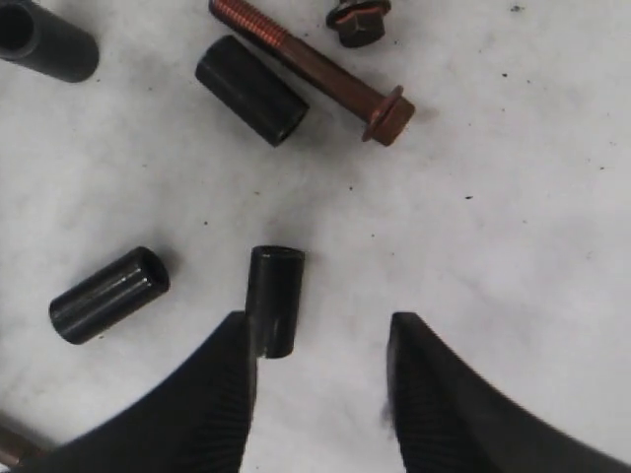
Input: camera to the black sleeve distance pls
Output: 6.1 inches
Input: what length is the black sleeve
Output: 1.4 inches
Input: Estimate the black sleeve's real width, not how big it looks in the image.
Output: 0.7 inches
